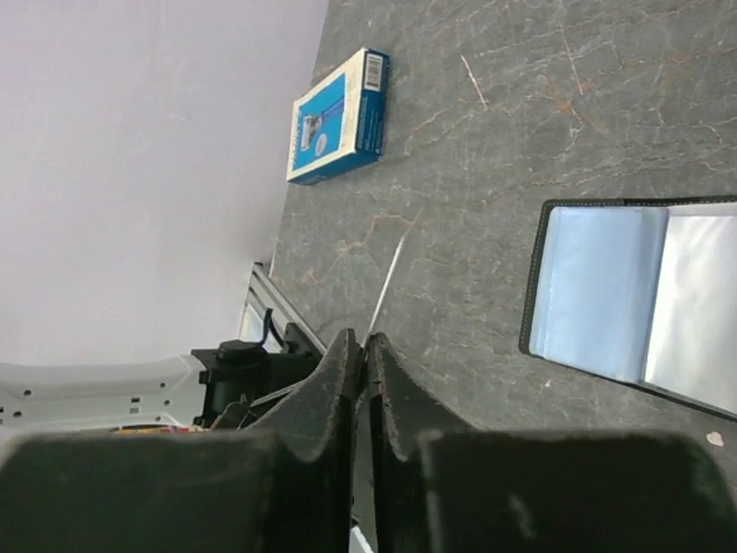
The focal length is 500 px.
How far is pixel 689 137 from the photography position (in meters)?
0.258

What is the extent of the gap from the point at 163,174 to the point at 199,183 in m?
0.054

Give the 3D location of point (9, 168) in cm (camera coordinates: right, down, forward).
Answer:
(-47.8, -14.4, 65.2)

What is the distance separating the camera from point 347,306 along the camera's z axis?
1.837ft

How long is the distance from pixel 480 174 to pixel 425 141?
89 mm

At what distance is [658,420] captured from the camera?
25.7 centimetres

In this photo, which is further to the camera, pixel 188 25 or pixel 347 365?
pixel 188 25

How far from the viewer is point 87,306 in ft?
2.480

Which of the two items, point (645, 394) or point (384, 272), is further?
point (384, 272)

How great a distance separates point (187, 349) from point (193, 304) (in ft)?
0.276

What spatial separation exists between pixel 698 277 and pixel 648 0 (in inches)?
6.61

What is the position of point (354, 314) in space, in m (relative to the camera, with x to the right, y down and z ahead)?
(-0.015, 0.042, 0.544)

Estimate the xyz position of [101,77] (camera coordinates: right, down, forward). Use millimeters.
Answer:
(-361, -269, 665)

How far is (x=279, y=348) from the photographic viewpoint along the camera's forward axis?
70.6 centimetres

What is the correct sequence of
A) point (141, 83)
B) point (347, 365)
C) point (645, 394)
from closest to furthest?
point (347, 365) → point (645, 394) → point (141, 83)

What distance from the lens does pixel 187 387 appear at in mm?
487

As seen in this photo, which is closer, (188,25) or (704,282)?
(704,282)

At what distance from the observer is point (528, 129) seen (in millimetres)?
354

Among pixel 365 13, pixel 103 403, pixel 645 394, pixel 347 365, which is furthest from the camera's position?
pixel 365 13

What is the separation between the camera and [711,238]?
0.767 ft

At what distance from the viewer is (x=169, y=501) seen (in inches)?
1.23

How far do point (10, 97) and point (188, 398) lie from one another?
469 mm

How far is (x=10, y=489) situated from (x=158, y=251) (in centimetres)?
80.6
